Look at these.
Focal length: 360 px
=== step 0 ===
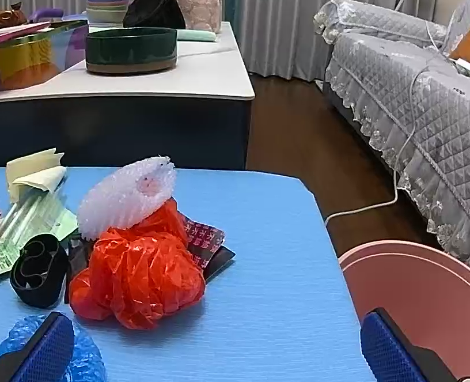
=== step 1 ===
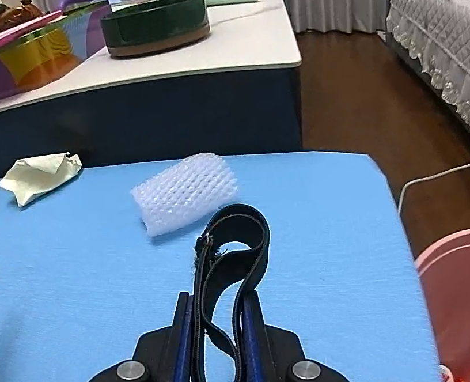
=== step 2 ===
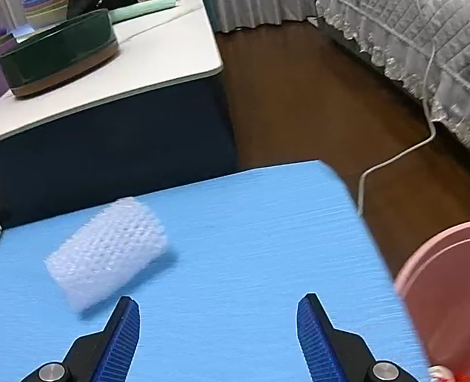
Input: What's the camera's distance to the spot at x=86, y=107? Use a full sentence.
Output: The spot at x=86, y=107 appears at a camera distance of 270 mm.
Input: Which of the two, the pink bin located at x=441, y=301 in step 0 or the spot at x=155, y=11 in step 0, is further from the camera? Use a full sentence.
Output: Depth comparison of the pink bin located at x=441, y=301 in step 0 and the spot at x=155, y=11 in step 0: the farther is the spot at x=155, y=11 in step 0.
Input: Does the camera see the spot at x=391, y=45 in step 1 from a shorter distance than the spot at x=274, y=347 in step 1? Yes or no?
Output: No
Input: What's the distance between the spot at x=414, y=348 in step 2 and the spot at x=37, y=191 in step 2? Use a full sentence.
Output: Measured point to point, the spot at x=414, y=348 in step 2 and the spot at x=37, y=191 in step 2 are 340 mm apart.
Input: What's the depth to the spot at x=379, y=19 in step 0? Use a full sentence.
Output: Seen from the camera, the spot at x=379, y=19 in step 0 lies at a depth of 1555 mm.
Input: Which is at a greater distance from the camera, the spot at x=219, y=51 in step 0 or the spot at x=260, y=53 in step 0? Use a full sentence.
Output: Measured from the camera, the farther of the spot at x=219, y=51 in step 0 and the spot at x=260, y=53 in step 0 is the spot at x=260, y=53 in step 0.
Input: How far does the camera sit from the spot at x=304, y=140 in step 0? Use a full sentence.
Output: The photo places the spot at x=304, y=140 in step 0 at a depth of 1414 mm.
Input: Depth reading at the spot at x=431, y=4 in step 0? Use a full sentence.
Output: The spot at x=431, y=4 in step 0 lies at roughly 1897 mm from the camera.
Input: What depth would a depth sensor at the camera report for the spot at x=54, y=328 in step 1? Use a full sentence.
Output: The spot at x=54, y=328 in step 1 lies at roughly 232 mm from the camera.
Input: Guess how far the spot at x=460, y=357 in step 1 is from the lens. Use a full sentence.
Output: The distance from the camera to the spot at x=460, y=357 in step 1 is 377 mm.
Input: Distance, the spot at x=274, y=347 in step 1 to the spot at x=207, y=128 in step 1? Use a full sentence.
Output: The real-world distance between the spot at x=274, y=347 in step 1 and the spot at x=207, y=128 in step 1 is approximately 308 mm.
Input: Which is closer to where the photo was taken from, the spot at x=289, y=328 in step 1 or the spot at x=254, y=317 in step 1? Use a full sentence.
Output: From the camera's viewpoint, the closer of the spot at x=289, y=328 in step 1 and the spot at x=254, y=317 in step 1 is the spot at x=254, y=317 in step 1.
